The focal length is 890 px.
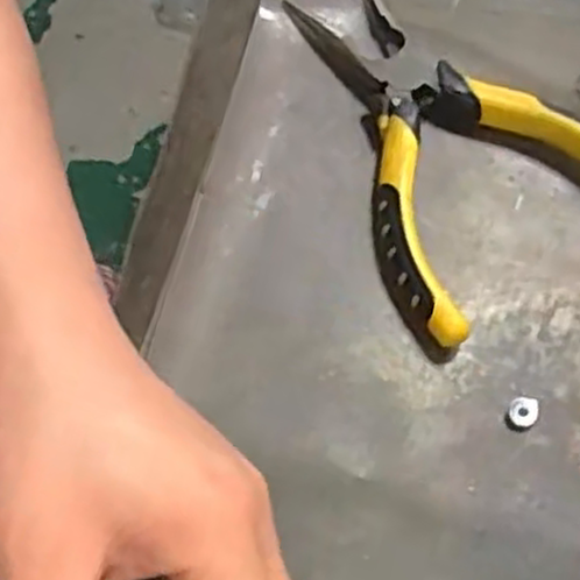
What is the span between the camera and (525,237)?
0.32m

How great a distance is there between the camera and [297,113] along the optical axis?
1.104 feet

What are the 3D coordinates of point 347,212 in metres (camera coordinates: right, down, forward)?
(0.021, -0.028, 0.324)

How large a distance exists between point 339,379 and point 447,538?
6.2 cm

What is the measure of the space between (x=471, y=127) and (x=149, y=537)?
7.82 inches

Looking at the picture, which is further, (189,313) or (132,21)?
(132,21)

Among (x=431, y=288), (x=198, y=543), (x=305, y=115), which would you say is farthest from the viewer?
(x=305, y=115)

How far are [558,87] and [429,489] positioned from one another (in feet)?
0.52

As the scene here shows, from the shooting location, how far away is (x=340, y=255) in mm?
319

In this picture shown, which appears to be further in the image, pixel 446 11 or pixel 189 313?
pixel 446 11

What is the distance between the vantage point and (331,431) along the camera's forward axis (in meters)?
0.30

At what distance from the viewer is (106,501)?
21.3 centimetres

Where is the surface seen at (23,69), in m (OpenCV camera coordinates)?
(-0.091, -0.075, 0.302)

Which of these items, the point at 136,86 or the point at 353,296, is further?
the point at 136,86

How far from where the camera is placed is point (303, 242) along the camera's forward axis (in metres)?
0.32

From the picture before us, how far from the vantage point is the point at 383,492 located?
287mm

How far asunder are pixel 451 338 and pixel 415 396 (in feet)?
0.07

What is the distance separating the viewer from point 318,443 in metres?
0.29

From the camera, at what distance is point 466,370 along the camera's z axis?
0.992 feet

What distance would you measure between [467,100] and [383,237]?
0.210 ft

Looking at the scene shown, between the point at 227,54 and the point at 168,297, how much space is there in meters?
0.11

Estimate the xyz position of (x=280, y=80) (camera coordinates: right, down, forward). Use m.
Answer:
(-0.004, -0.080, 0.338)

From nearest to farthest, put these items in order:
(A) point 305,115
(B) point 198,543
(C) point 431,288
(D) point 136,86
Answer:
(B) point 198,543, (C) point 431,288, (A) point 305,115, (D) point 136,86
